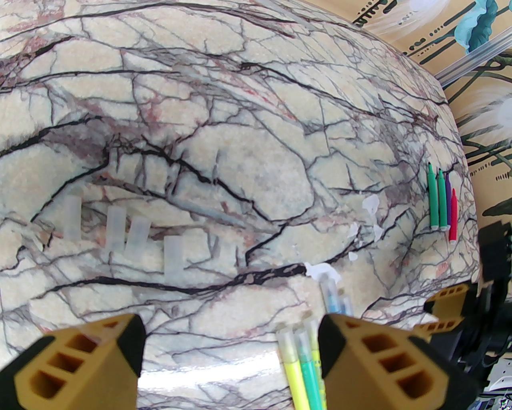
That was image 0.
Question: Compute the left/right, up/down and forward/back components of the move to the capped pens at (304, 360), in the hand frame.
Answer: 7.7 centimetres to the right, 15.7 centimetres down and 5.5 centimetres forward

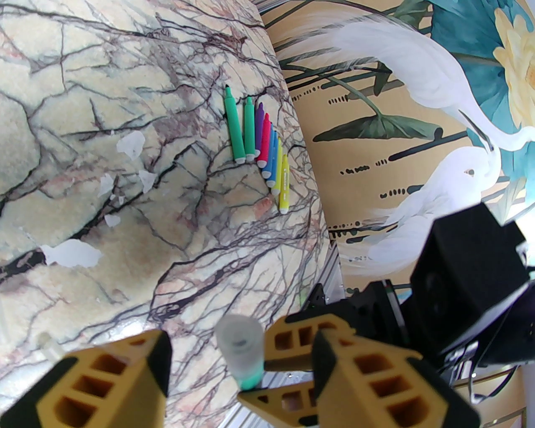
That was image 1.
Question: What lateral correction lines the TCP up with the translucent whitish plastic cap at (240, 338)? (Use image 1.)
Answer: 0.4 centimetres to the right

